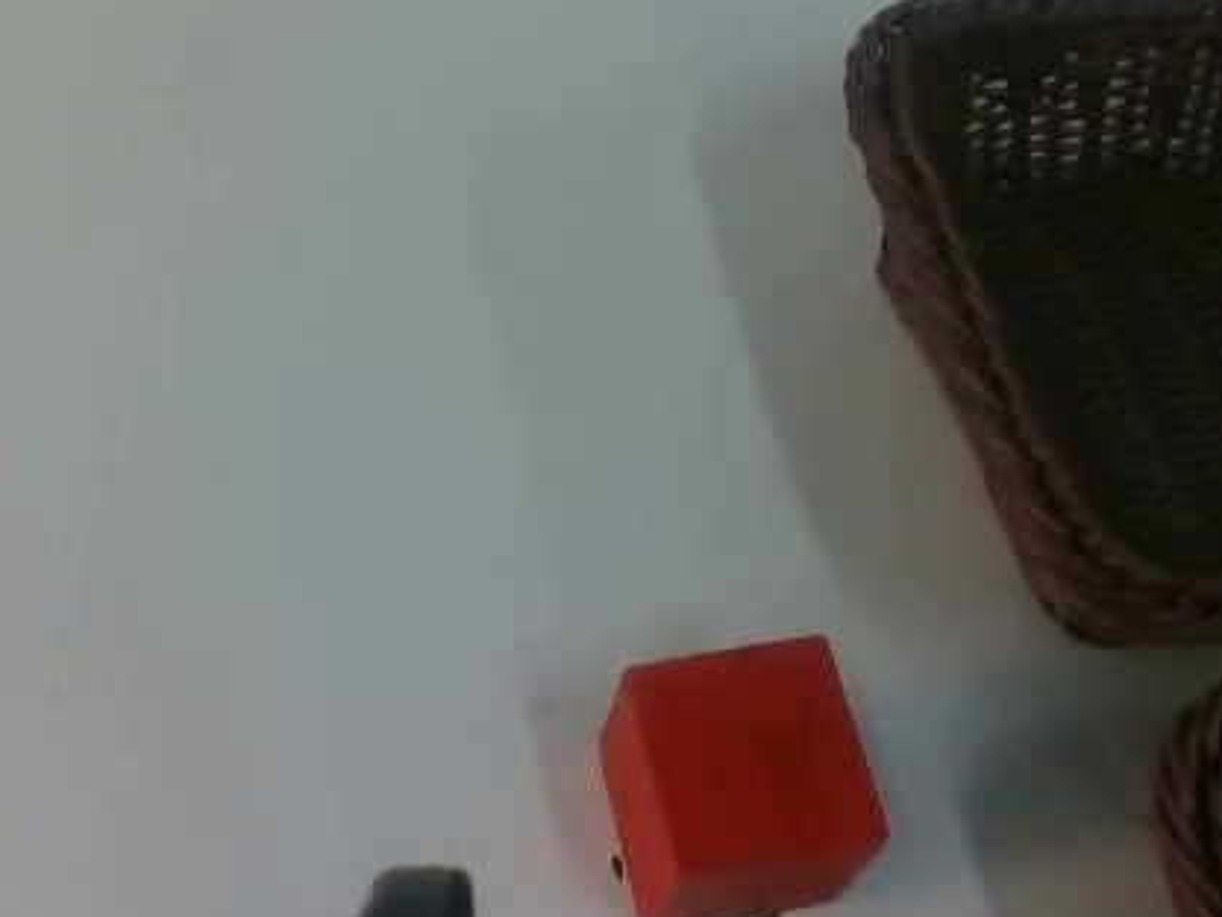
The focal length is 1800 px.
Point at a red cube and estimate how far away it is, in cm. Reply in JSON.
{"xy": [744, 783], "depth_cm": 39.1}
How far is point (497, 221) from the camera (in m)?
0.52
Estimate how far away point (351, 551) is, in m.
0.46
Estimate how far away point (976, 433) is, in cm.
42.3
